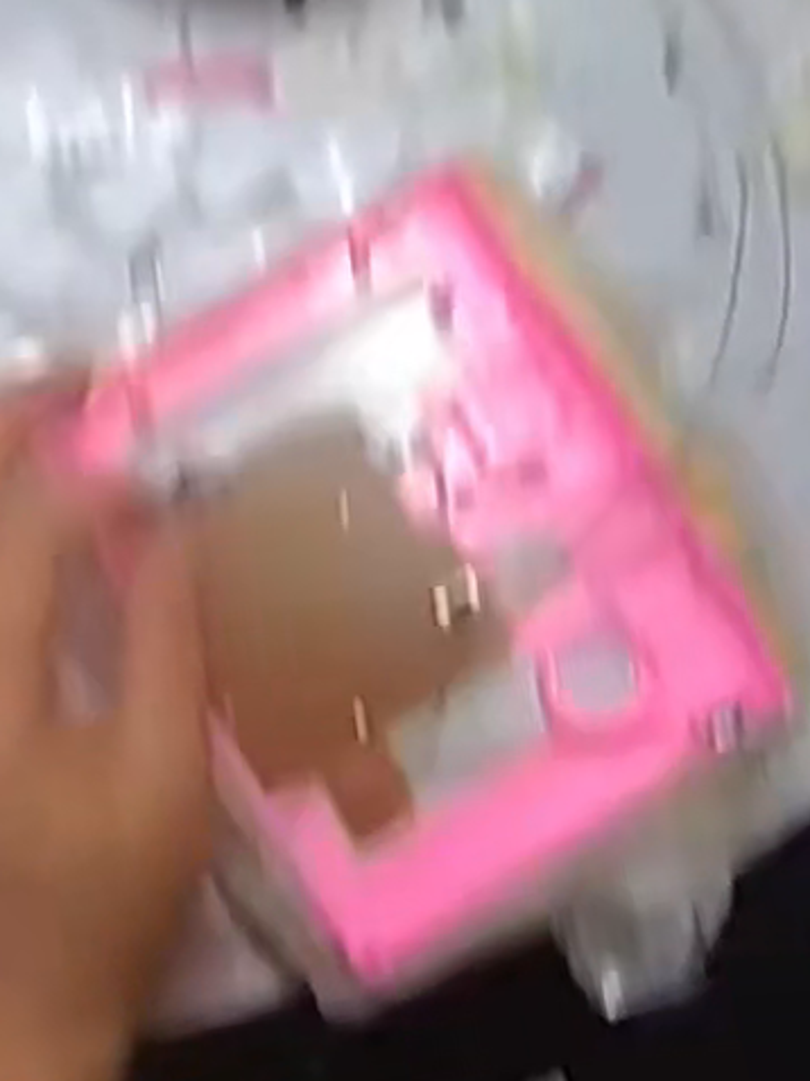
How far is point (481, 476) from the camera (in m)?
0.383
